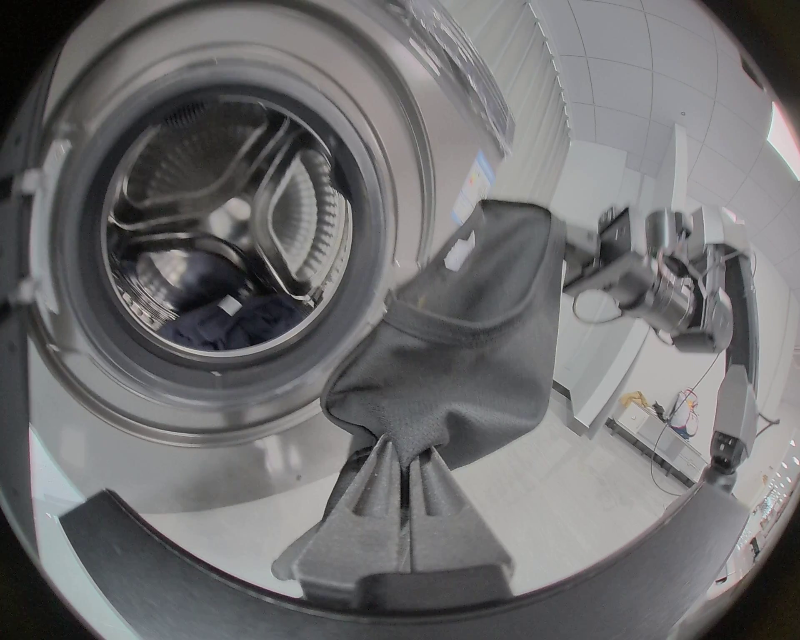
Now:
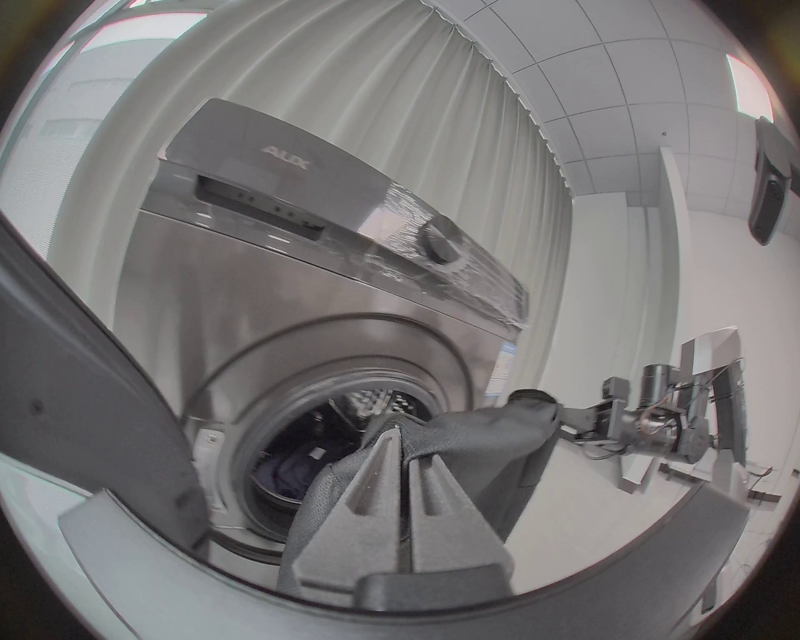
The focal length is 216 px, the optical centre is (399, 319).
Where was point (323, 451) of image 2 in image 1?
[238, 306]
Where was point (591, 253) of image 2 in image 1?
[578, 194]
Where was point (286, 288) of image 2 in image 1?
out of view
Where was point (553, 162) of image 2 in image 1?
[559, 95]
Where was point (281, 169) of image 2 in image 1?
out of view
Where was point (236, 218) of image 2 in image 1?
out of view
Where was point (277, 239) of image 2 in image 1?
out of view
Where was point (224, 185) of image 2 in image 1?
out of view
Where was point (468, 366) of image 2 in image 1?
[429, 141]
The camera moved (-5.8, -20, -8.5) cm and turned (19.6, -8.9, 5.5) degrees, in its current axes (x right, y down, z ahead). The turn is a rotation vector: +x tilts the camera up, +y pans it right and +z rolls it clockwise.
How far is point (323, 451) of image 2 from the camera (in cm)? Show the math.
Same point in image 1: (238, 306)
Lens distortion: too large to triangulate
Depth by eye ≈ 46.0 cm
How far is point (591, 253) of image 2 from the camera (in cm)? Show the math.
Same point in image 1: (578, 194)
Lens distortion: too large to triangulate
Depth by eye ≈ 191.6 cm
